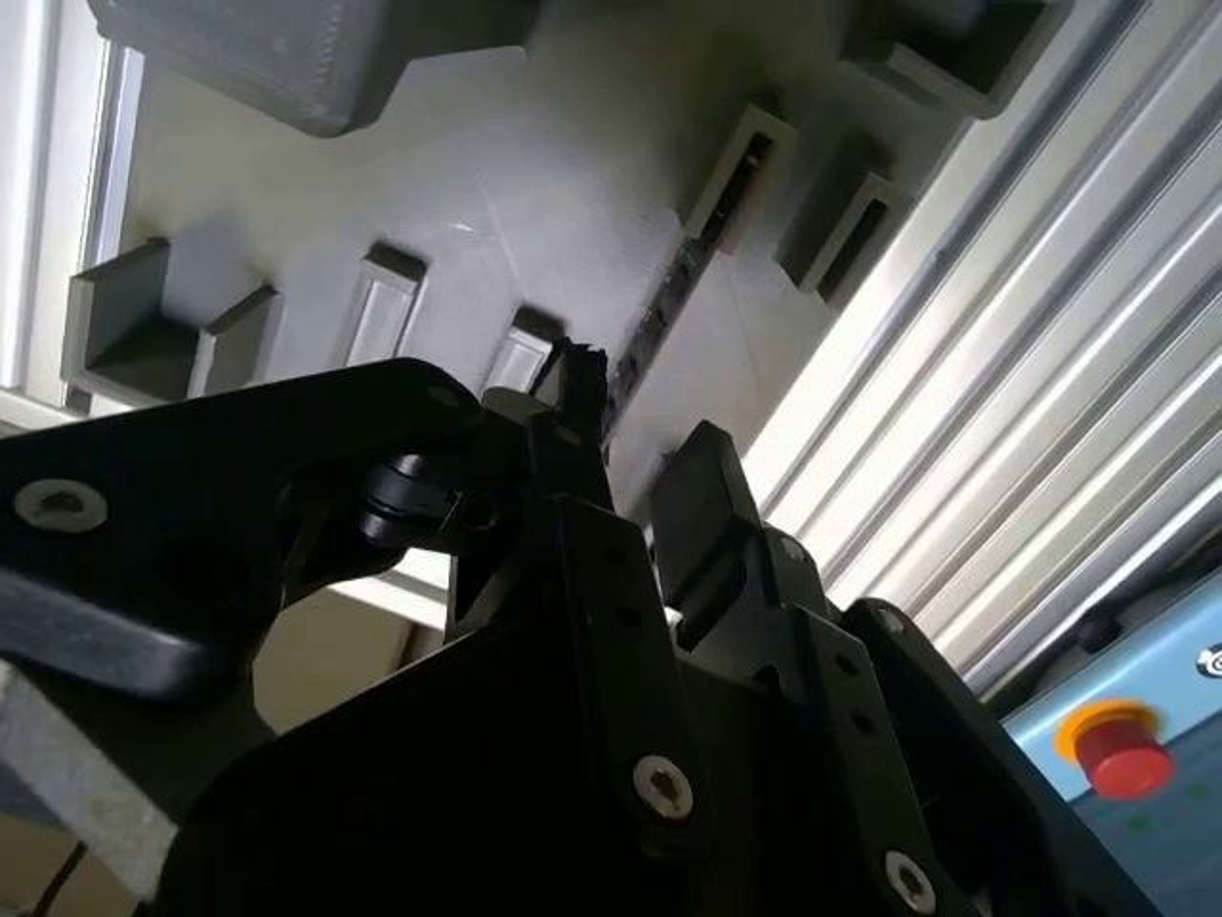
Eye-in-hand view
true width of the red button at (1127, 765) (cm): 3
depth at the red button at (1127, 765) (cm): 27
